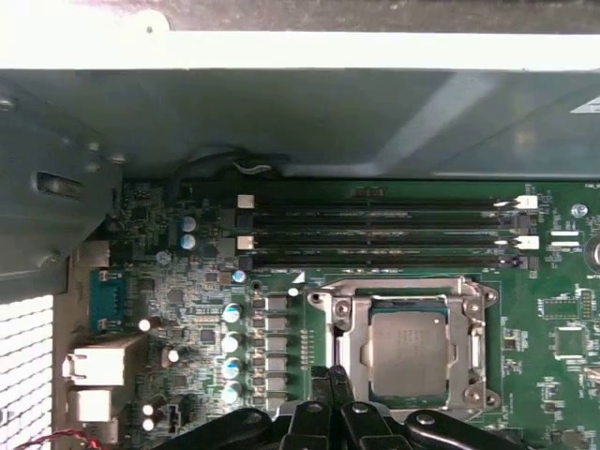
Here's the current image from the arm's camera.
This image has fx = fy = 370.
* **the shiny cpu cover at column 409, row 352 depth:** 7.5 in.
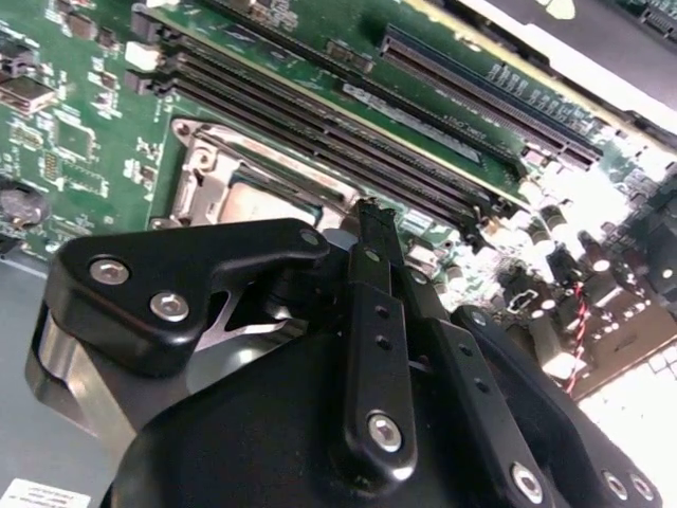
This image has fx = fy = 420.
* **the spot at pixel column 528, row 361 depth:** 4.3 in.
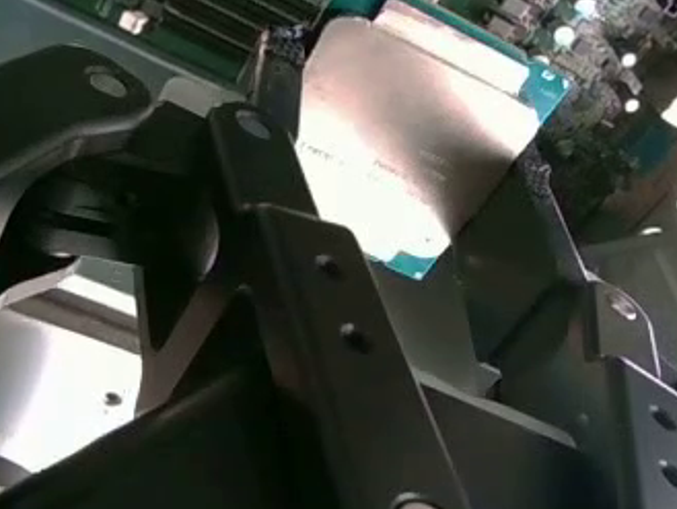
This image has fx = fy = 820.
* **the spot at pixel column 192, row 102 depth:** 4.8 in.
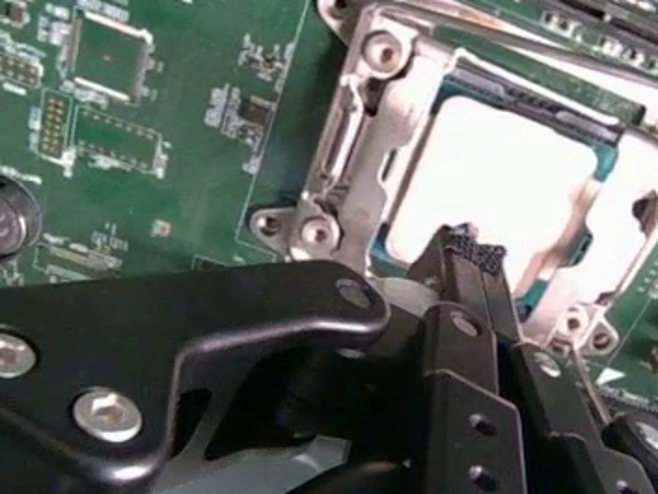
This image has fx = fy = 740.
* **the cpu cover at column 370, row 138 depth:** 6.7 in.
